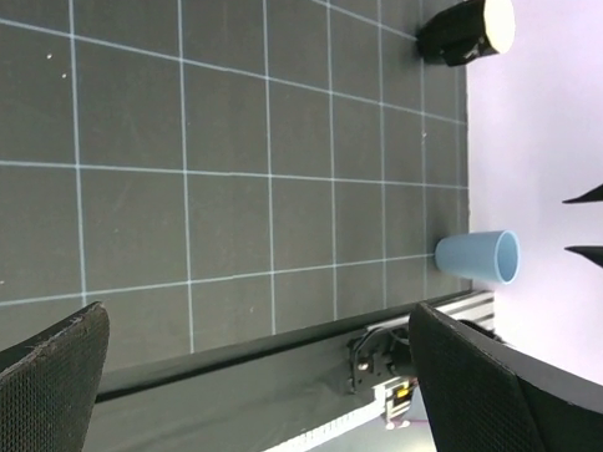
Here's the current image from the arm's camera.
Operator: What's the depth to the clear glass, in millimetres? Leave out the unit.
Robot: Clear glass not visible.
Operator: At which pixel can you see a tumbler, and how far away, in millimetres?
Robot: <477, 257>, 729 millimetres
Operator: From where the camera sits, does the surface at <334, 209> lie nearer than the surface at <19, 381>? (yes/no)
Robot: No.
Operator: From the viewpoint of this shot, is the surface at <555, 329> under 600 millimetres away? (yes/no)
Robot: No.
Operator: Out of the black cup and the surface at <522, 433>, which is closer in?
Robot: surface at <522, 433>
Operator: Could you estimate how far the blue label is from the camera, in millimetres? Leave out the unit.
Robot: Not in frame.
